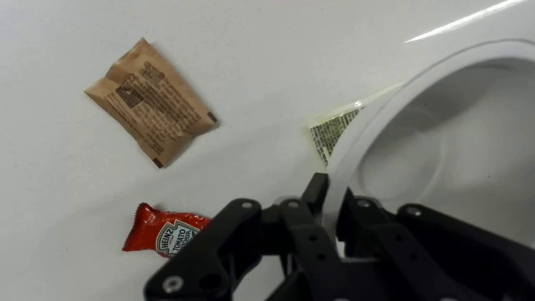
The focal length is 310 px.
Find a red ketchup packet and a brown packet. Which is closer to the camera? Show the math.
Red ketchup packet: pixel (164, 230), depth ≈ 19.7 cm
Brown packet: pixel (142, 92), depth ≈ 17.6 cm
Depths: 17.6 < 19.7
Closer to the camera: brown packet
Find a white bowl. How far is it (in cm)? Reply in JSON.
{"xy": [435, 151], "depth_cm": 20.9}
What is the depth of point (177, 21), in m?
0.174
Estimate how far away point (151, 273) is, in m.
0.211
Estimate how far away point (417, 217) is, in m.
0.116
